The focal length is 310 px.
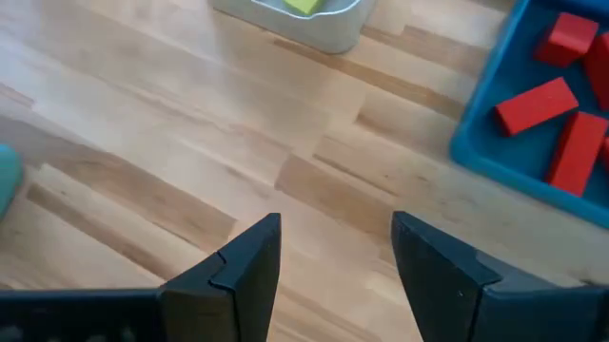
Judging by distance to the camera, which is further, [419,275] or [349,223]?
[349,223]

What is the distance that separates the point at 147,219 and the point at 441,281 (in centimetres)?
31.6

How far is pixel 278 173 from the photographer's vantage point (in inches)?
12.11

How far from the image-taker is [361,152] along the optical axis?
30.1cm

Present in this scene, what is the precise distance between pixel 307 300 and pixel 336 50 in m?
0.245

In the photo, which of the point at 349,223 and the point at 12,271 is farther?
the point at 12,271

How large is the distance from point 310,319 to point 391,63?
26.1cm

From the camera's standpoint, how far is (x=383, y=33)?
12.27 inches

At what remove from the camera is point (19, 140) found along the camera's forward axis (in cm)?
34.7

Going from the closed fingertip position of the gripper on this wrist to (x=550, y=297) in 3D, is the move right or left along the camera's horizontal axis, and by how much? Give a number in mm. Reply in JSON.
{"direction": "right", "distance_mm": 24}

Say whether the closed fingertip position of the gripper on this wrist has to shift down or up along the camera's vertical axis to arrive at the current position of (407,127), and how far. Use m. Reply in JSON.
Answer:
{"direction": "up", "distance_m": 0.061}

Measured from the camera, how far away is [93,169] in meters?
0.332

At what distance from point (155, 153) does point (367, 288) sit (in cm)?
25.5

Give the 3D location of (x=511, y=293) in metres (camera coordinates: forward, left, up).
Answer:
(0.055, -0.036, -0.022)

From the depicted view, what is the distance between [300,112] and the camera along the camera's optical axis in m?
0.312

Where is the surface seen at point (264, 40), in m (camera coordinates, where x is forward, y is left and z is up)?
(0.325, 0.049, 0.139)

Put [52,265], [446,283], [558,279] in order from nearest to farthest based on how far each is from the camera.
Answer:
[446,283], [558,279], [52,265]

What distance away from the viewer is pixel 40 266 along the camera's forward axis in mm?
326

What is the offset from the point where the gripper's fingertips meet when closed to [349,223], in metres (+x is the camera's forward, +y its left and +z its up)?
(0.185, -0.027, -0.031)

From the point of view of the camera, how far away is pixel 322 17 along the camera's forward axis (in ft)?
0.794

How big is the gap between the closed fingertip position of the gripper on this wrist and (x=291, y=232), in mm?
197

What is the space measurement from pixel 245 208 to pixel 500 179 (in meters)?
0.233

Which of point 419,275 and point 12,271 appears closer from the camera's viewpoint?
point 419,275

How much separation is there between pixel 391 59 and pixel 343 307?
24.5cm

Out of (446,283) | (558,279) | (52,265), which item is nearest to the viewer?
(446,283)

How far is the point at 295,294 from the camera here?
0.960 feet

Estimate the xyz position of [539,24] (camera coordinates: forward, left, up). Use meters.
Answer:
(0.290, -0.217, 0.140)
